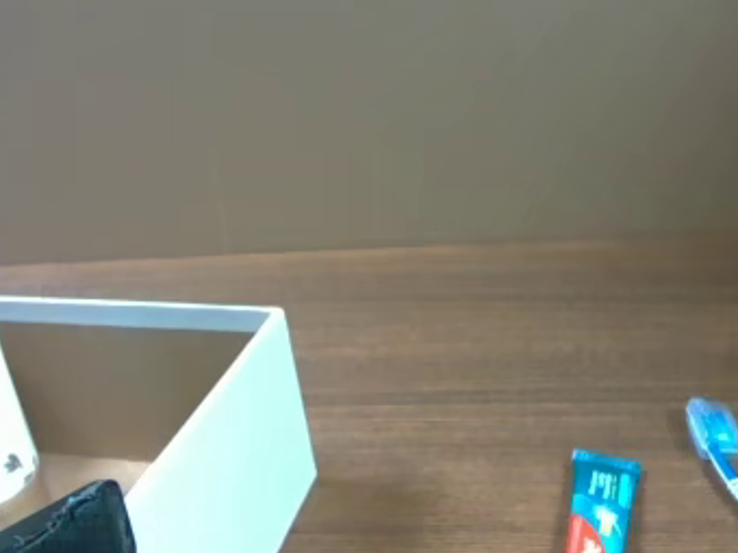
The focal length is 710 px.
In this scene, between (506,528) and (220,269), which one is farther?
(220,269)

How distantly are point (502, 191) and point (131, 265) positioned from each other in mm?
335

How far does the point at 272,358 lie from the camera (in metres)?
0.327

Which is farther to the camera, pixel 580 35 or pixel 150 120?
pixel 150 120

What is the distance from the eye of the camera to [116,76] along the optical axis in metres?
0.596

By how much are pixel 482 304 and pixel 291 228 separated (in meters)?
0.203

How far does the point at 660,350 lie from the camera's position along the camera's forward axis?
1.445 ft

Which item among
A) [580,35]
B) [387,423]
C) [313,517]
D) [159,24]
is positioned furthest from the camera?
[159,24]

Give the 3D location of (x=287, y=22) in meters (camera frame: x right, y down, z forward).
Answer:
(-0.061, -0.196, 0.557)

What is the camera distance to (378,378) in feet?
1.491

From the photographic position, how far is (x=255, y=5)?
21.79 inches

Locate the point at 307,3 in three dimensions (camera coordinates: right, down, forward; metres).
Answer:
(-0.045, -0.209, 0.547)

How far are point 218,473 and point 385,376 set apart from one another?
0.612 feet

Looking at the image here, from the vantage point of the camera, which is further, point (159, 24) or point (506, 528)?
point (159, 24)

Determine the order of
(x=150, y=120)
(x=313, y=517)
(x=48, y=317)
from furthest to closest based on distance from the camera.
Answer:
(x=150, y=120), (x=48, y=317), (x=313, y=517)

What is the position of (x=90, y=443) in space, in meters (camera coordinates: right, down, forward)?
(-0.149, 0.091, 0.415)

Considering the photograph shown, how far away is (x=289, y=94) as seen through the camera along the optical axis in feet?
1.918

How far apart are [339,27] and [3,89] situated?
0.278m

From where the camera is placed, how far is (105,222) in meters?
0.663

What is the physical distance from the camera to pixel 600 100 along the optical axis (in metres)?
0.551

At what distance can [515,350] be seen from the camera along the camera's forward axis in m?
0.464

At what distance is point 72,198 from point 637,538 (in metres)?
0.544

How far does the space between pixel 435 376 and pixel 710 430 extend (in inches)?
6.67
